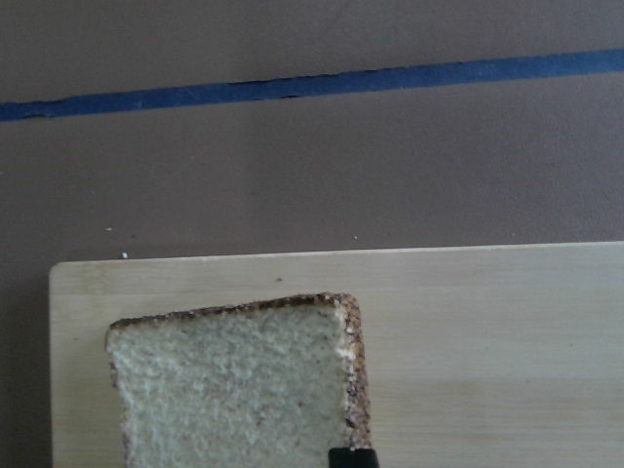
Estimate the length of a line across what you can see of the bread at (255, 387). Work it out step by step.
True size ≈ 9.7 cm
Edge pixels: (122, 404), (367, 374)
Size in the image = √((367 − 122)² + (404 − 374)²) = 247 px
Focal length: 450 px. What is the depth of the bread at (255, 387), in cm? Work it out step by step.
Distance from the camera = focal length × true size / size in the image = 450 × 9.7 / 247 = 17.7 cm
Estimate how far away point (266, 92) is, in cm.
22.3
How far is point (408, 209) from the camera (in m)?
0.21
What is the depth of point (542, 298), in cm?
18.9
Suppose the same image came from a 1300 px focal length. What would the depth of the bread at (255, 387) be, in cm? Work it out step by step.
Distance from the camera = focal length × true size / size in the image = 1300 × 9.7 / 247 = 51.1 cm
